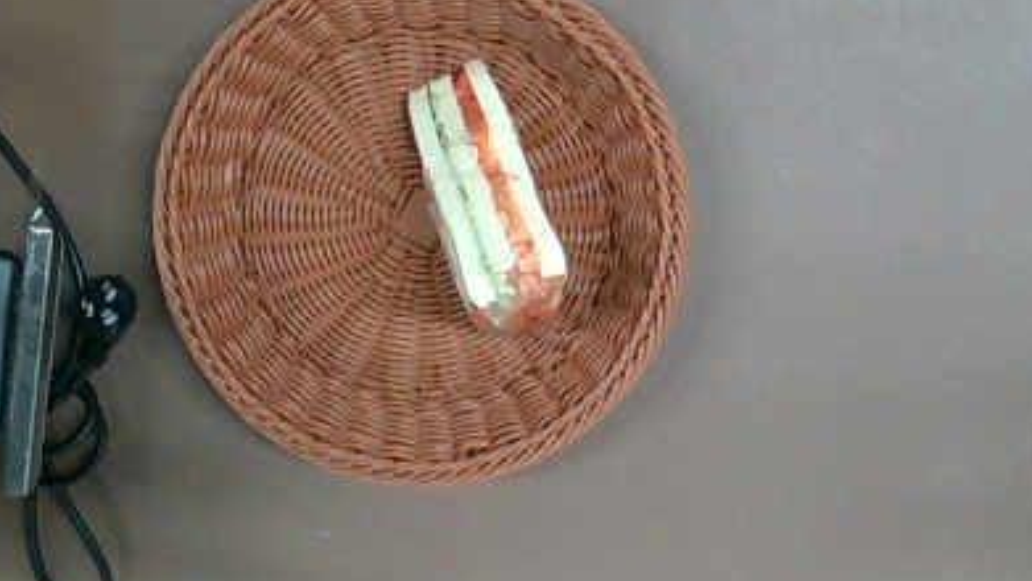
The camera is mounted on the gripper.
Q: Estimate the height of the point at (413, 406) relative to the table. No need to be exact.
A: 2 cm
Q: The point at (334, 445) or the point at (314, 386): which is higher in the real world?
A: The point at (334, 445)
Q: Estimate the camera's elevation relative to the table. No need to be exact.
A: 61 cm
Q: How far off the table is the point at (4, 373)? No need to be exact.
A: 7 cm
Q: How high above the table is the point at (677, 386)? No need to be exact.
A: 0 cm
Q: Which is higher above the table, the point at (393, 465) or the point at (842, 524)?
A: The point at (393, 465)
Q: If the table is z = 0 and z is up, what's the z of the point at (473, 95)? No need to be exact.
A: 5 cm
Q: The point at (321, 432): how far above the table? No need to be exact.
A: 4 cm
